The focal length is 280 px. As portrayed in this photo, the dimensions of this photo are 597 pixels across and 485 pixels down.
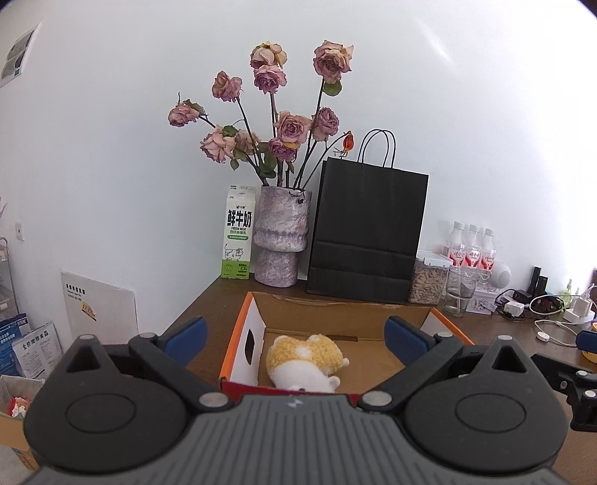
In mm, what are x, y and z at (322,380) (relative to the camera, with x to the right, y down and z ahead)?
(28, 142, 280)

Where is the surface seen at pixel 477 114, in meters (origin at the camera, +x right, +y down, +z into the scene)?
(0.555, -0.413, 0.647)

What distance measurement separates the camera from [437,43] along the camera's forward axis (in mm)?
605

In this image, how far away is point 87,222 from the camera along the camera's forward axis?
802 mm

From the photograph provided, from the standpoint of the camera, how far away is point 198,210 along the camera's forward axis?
0.767 meters

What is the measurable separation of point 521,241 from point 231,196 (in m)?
0.925

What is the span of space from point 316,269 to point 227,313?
0.244 meters

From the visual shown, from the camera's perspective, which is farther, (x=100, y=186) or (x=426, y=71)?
(x=100, y=186)

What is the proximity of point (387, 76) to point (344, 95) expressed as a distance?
0.482 feet

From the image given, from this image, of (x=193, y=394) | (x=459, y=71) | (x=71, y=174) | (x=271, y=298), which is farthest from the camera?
(x=71, y=174)

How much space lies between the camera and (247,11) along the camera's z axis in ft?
2.044

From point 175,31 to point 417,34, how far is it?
2.535 feet

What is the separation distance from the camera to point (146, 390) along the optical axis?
0.186ft

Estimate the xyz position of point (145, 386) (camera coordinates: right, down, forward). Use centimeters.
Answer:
(-3.9, 3.5, 5.8)

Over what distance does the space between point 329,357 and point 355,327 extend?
0.465ft

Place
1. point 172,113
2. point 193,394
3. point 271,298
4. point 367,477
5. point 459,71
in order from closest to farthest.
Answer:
point 367,477 < point 193,394 < point 271,298 < point 172,113 < point 459,71

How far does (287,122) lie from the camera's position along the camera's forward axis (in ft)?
1.643

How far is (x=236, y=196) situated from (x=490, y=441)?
26.34 inches

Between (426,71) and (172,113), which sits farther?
(426,71)

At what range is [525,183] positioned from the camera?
67.4cm

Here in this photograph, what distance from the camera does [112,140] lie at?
0.735m

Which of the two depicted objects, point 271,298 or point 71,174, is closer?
point 271,298

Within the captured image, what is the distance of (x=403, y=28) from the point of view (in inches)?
23.82
